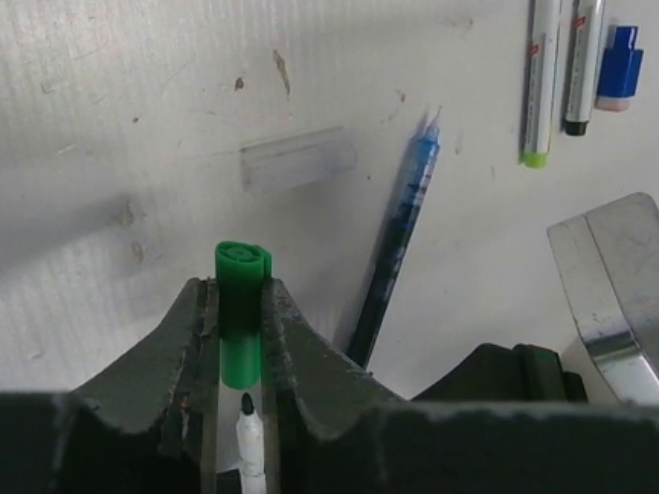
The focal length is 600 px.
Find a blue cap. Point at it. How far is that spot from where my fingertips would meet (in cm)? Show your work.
Where the fingertips would meet: at (242, 292), depth ≈ 14.9 cm
Blue cap: at (623, 60), depth ≈ 28.2 cm
Forward = object depth - fingertip depth = 28.2 - 14.9 = 13.3 cm
Right of the fingertips ≈ 18.2 cm
Down from the fingertips ≈ -9.4 cm
Distance = sqrt(forward^2 + right^2 + down^2) = sqrt(13.3^2 + 18.2^2 + (-9.4)^2) = 24.4 cm
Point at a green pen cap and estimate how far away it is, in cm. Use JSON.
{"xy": [243, 266], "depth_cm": 13.6}
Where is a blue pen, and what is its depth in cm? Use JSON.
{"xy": [401, 224], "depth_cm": 23.4}
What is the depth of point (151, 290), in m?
0.19
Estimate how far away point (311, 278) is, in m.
0.22
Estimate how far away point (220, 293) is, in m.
0.13
